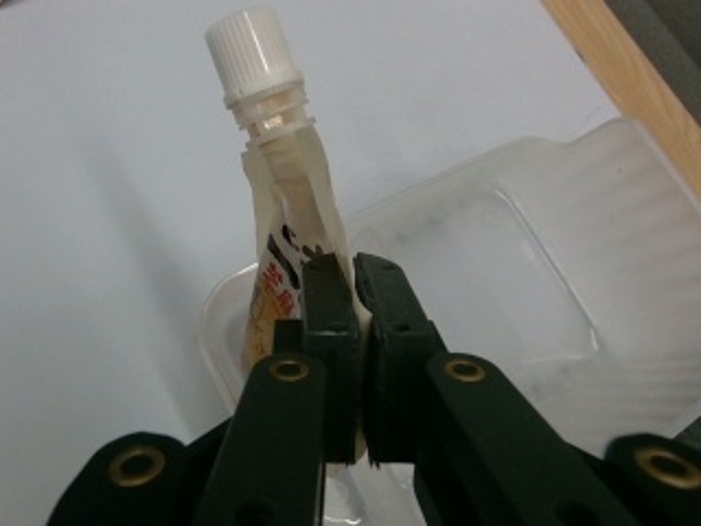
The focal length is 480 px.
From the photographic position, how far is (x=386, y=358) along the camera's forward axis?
0.08m

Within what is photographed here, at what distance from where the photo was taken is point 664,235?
25.9 cm

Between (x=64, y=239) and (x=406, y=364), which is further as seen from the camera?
(x=64, y=239)

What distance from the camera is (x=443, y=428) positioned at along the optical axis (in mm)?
65

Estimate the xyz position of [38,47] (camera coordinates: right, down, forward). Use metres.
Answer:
(-0.188, -0.130, 0.269)

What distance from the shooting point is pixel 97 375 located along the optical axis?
22.9cm

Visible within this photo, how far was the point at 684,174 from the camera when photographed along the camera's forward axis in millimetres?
406

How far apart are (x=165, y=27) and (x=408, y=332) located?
0.30 metres

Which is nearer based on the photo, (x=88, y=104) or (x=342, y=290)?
(x=342, y=290)

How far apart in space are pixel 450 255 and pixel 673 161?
0.24m

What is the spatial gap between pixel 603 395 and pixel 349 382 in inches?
10.33

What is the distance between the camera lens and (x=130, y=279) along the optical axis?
246 mm

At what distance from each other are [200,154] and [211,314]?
97mm

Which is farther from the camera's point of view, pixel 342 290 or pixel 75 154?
pixel 75 154

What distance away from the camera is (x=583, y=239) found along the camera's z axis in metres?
0.30

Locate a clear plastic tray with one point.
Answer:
(610,318)

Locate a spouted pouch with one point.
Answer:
(288, 215)

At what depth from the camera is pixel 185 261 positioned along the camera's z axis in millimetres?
257

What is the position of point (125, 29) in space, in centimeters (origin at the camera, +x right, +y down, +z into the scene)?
(-14.2, -14.8, 28.7)
